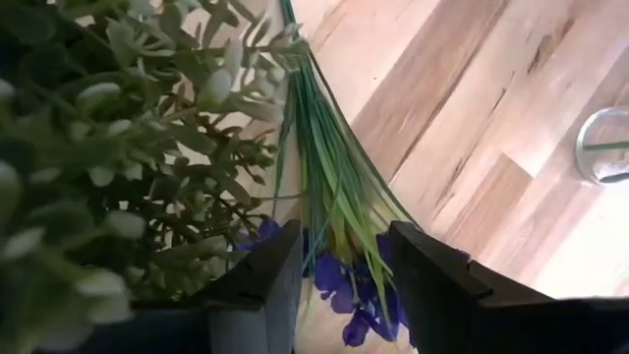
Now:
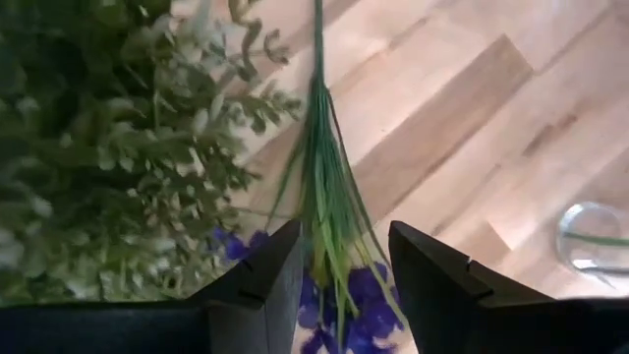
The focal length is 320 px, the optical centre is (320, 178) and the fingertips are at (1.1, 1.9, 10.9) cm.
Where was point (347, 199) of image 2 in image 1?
[355, 160]
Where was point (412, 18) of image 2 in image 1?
out of view
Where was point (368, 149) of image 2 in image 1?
[364, 102]
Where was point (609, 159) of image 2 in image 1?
[615, 58]
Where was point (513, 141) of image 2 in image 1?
[513, 59]
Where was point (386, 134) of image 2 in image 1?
[380, 80]
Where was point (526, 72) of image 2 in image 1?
out of view
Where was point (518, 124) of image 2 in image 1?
[515, 40]
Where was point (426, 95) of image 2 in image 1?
[413, 28]
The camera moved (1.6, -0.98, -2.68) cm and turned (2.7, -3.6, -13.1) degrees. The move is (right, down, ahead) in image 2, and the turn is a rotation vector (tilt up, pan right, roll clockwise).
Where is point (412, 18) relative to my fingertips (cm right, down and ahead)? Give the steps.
Same point in image 1: out of view, so can't triangulate
Estimated depth ~ 23.3 cm
Right of the camera ~ 6.7 cm
Down from the camera ~ -11.8 cm
From the fingertips = (right, down, depth) - fingertips = (6.7, -11.8, 23.3) - (1.1, 1.9, 10.9) = (5.6, -13.7, 12.4) cm
If I closed now, would that point be between the fingertips? no
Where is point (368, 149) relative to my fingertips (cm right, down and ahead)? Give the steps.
Same point in image 1: (364, 102)
Lens distortion: small
Without the rotation = (364, 102) rotated by (-2.7, 3.6, 13.1) degrees = (399, 131)
Shift in x = 399 - 368 = 31 px
Pixels from centre = 399 - 320 = 79 px
Depth = (focal length * move right - pixels from centre * move ahead) / shift = (320 * 1.6 - 79 * (-2.68)) / 31 = (512 - (-211.72)) / 31 = 723.72 / 31 = 23.3 cm
Right of the camera = (x - centre x) * depth / focal length = (368 - 320) * 23.3 / 320 = 3.5 cm
Down from the camera = (y - centre y) * depth / focal length = (149 - 178) * 23.3 / 320 = -2.1 cm
From the fingertips = (right, down, depth) - fingertips = (3.5, -2.1, 23.3) - (1.1, 1.9, 10.9) = (2.4, -4.0, 12.4) cm
If I closed now, would that point be between the fingertips? no
